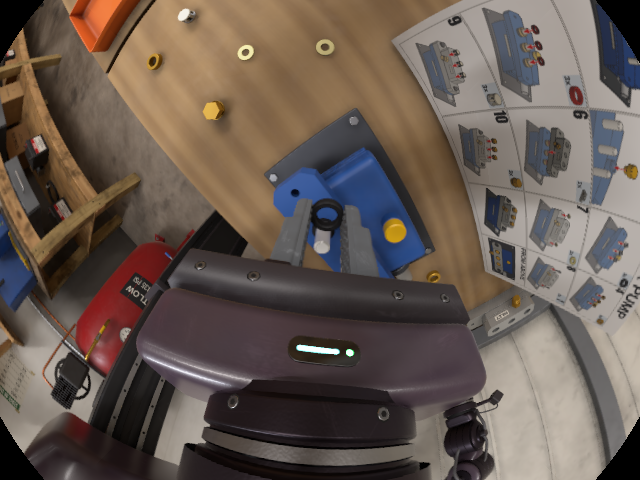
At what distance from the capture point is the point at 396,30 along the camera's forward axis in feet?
0.529

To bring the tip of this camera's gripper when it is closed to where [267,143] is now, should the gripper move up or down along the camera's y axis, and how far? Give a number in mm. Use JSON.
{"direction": "up", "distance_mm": 103}

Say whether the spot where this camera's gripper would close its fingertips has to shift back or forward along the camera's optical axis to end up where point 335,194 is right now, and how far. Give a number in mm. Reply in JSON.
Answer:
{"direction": "forward", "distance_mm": 70}

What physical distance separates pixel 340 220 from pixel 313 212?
2.0 centimetres

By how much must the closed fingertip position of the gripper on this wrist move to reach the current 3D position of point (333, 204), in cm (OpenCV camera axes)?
(0.4, -0.5, -1.3)

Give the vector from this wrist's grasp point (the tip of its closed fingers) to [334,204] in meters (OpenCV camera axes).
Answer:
(0.005, -0.005, -0.013)

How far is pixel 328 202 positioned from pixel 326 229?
0.022 metres

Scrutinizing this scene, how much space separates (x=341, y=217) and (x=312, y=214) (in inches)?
0.81

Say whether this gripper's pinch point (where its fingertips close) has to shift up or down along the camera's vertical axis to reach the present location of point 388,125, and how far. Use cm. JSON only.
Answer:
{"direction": "up", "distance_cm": 11.9}

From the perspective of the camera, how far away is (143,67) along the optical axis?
17.8cm

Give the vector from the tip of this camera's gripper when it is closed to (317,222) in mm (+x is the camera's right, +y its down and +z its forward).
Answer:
(-7, 7, -4)

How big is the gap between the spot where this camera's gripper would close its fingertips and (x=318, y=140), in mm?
129

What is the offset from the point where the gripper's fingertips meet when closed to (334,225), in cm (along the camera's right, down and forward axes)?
(0.5, 0.9, -0.4)

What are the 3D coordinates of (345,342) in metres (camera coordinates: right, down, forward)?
(0.007, 0.027, 0.054)

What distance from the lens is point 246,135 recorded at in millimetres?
250

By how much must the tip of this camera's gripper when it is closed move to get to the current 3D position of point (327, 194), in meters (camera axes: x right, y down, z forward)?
(0.002, -0.025, 0.050)

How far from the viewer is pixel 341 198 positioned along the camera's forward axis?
0.772ft

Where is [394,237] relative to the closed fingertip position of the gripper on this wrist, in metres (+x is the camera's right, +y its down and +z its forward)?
(0.074, 0.017, 0.063)

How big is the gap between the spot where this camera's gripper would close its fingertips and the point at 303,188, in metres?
0.060

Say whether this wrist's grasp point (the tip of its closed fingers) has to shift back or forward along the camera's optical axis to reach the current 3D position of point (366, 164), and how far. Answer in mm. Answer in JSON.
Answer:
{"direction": "forward", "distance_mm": 49}
